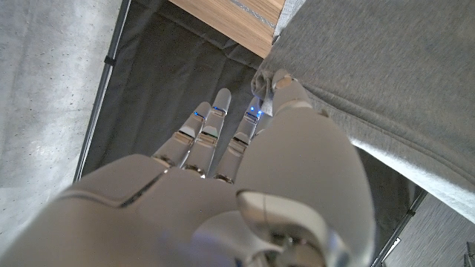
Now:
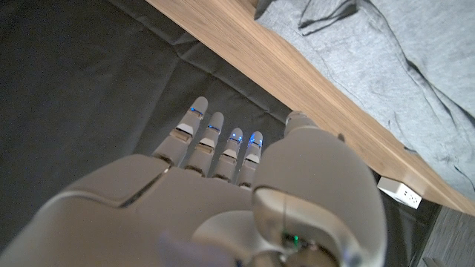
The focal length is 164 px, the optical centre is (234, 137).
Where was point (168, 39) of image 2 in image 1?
[219, 46]
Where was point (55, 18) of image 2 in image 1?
[158, 44]
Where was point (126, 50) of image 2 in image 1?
[195, 57]
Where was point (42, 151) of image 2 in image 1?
[158, 122]
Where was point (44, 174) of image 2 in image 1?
[160, 134]
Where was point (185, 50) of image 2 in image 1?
[230, 51]
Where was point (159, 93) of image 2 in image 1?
[215, 82]
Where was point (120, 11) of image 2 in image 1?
[190, 33]
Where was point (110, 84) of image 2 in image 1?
[188, 80]
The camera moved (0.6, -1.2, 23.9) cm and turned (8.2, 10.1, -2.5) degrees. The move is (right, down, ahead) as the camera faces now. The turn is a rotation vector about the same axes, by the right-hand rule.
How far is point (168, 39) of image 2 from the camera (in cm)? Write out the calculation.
Match in image 1: (219, 46)
Lens distortion: small, but non-square pixels can throw off triangulation
Depth by eye ≈ 40.0 cm
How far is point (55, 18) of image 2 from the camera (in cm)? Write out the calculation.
Match in image 1: (158, 44)
Lens distortion: small, but non-square pixels can throw off triangulation
Depth by eye ≈ 35.0 cm
